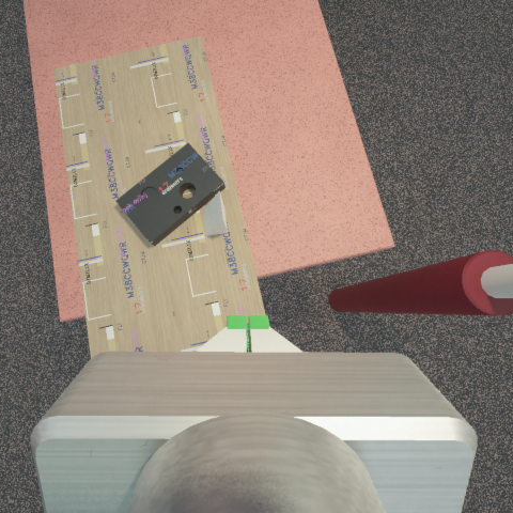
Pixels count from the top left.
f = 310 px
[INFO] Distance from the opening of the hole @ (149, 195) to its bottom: 0.4 centimeters
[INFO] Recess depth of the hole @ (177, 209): 1.3 centimeters
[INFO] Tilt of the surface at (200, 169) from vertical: 90°
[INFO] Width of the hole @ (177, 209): 1.3 centimeters
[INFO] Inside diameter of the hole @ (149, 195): 2.8 centimeters
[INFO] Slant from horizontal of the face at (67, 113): 0°
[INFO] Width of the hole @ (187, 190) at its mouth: 2.5 centimeters
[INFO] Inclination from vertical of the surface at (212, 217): 27°
